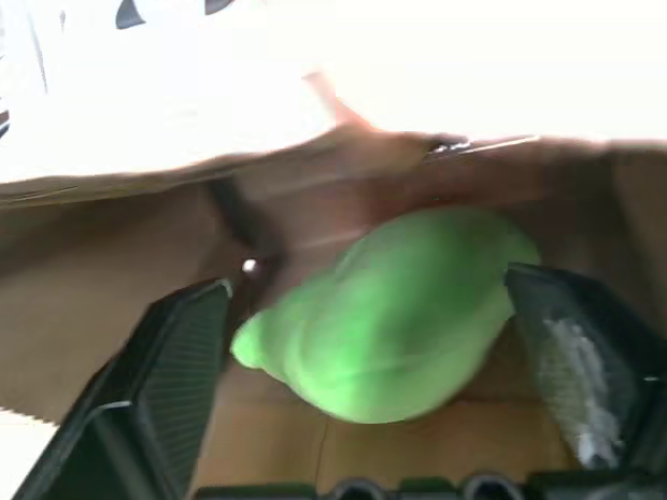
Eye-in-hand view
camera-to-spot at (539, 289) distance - 8.6 centimeters
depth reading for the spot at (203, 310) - 9.0 centimeters
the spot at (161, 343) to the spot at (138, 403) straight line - 1.2 centimeters
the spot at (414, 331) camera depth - 12.2 centimeters
